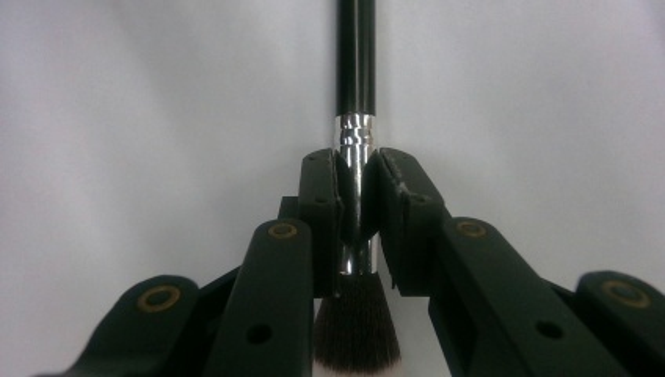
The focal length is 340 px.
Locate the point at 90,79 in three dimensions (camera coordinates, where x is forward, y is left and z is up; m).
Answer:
(0.112, 0.080, 0.036)

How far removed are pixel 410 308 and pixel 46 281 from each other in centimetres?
12.1

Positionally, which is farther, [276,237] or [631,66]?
[631,66]

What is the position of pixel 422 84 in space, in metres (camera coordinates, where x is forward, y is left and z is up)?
(0.109, -0.029, 0.033)

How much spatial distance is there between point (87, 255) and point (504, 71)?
5.87 inches

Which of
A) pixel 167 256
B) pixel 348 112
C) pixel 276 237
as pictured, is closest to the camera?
pixel 276 237

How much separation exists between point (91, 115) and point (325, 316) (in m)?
0.100

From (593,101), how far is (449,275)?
0.084 m

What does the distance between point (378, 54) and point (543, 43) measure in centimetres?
5.2

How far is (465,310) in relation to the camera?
0.061 m

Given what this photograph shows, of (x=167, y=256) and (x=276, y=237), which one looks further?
(x=167, y=256)

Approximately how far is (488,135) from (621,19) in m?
0.055

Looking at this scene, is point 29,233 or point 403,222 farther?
point 29,233

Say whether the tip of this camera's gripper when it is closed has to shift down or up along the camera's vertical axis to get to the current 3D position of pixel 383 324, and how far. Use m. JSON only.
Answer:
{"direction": "down", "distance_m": 0.028}

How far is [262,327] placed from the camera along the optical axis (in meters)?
0.049

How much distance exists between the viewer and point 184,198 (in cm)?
11.2

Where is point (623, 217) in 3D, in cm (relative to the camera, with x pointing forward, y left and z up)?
(10.7, -9.2, -0.9)

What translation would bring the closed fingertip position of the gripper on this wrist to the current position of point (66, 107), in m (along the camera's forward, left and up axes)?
(0.000, 0.097, 0.033)

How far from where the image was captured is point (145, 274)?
113 millimetres

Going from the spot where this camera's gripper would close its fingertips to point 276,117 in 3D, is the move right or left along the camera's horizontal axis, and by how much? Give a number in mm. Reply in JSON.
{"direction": "left", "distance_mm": 27}

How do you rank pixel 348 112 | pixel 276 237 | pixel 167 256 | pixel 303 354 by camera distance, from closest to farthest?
pixel 303 354 < pixel 276 237 < pixel 348 112 < pixel 167 256

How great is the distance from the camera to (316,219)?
7.3 centimetres

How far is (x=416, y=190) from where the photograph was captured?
76 mm

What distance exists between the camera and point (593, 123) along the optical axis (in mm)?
107

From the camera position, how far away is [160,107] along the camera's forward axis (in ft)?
0.366

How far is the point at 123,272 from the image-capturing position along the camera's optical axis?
11.3 cm

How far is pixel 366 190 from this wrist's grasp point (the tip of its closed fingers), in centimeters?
2.3
